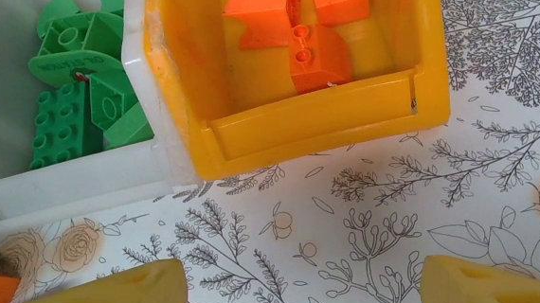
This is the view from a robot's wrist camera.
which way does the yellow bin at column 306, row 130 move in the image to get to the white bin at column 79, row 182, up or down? Down.
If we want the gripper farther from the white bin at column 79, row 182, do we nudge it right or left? Right.
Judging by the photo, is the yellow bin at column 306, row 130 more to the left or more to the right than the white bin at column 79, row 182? Right.
